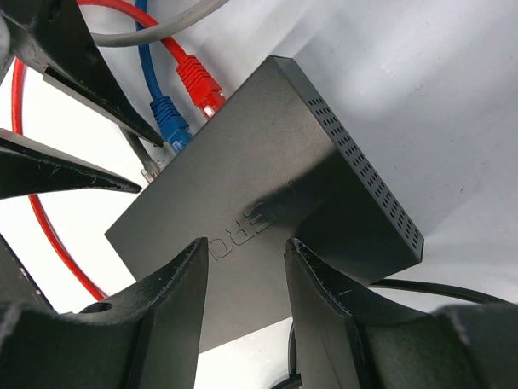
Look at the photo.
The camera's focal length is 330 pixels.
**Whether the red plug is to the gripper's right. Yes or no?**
no

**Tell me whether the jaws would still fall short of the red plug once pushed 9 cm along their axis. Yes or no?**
no

